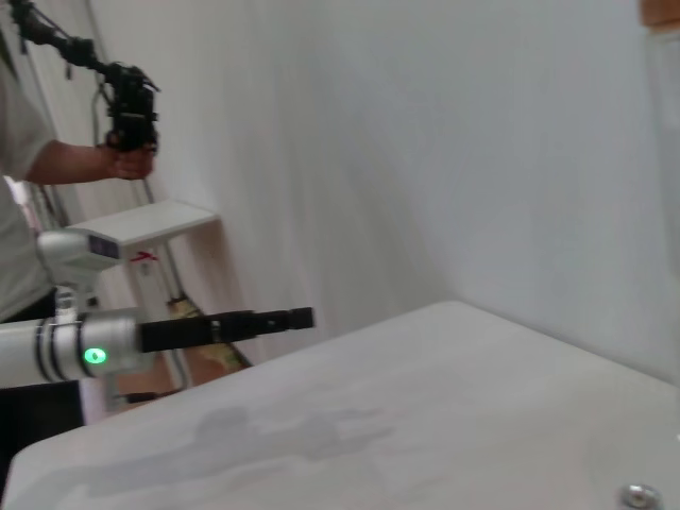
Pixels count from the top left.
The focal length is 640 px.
Which sits closer to the camera, the surface at 661,312 or the surface at 357,237, in this frame?
A) the surface at 661,312 B) the surface at 357,237
Answer: A
Which sits closer to the camera, the surface at 379,131 or the surface at 509,119, in this frame?
A) the surface at 509,119 B) the surface at 379,131
Answer: A
how far away is the surface at 567,350 from the surface at 371,378
A) 23.0 centimeters B) 47.5 centimeters C) 5.4 centimeters D) 11.2 centimeters
Answer: A
If you stretched a string from the surface at 495,32 straight to the surface at 357,237, how long would it be?
A) 53.8 centimeters B) 14.1 centimeters C) 7.3 centimeters D) 27.6 centimeters
Answer: A
Need depth of the surface at 567,350 from the camera.
A) 125.1 centimeters B) 26.7 centimeters C) 44.7 centimeters D) 74.8 centimeters
Answer: D
How far is the surface at 371,378 from where the picture was taken?
A) 20.8 centimeters B) 77.0 centimeters C) 148.1 centimeters D) 40.1 centimeters
Answer: B
What's the distance to the surface at 495,32 from the camera position?
A) 327.4 centimeters B) 33.2 centimeters C) 71.3 centimeters D) 152.7 centimeters
Answer: C
I want to know how far the surface at 661,312 is from the surface at 509,119.
A) 26.4 centimeters B) 52.1 centimeters
Answer: A
